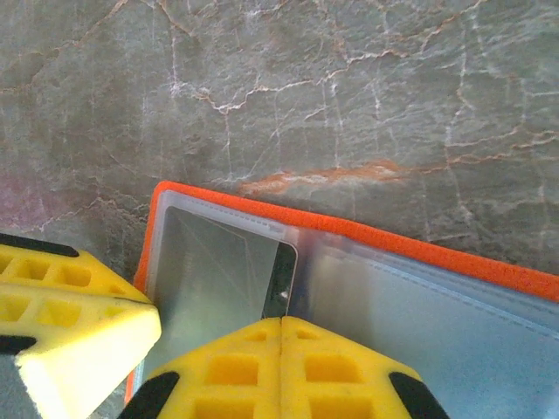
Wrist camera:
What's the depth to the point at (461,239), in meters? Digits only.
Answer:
0.083
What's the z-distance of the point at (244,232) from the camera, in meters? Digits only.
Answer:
0.109
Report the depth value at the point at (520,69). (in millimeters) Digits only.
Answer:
77
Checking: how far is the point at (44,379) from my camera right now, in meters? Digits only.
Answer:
0.086
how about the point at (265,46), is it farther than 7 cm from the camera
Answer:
Yes.
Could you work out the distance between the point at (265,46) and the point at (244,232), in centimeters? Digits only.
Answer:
6.0
